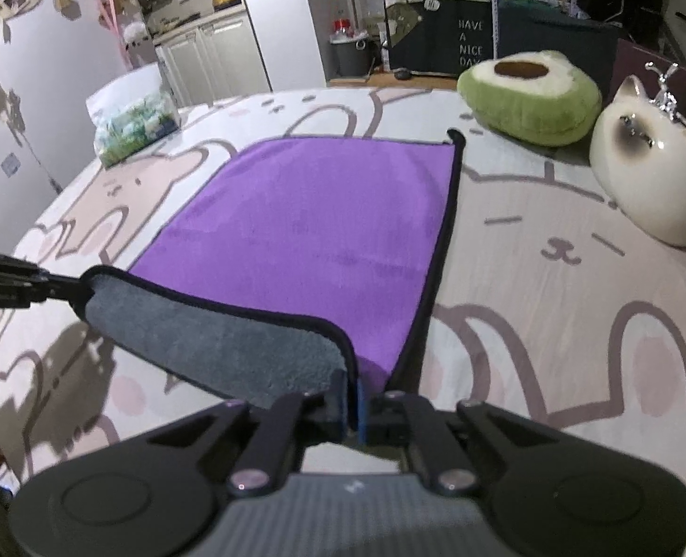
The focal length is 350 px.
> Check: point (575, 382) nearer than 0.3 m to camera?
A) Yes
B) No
A
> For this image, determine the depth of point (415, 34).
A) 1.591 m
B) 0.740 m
A
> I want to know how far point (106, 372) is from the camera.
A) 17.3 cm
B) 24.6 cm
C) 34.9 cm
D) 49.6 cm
B
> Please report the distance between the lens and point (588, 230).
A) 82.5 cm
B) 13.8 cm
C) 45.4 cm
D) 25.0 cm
D
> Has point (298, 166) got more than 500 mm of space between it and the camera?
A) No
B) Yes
A
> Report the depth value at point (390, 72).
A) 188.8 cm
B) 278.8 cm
A
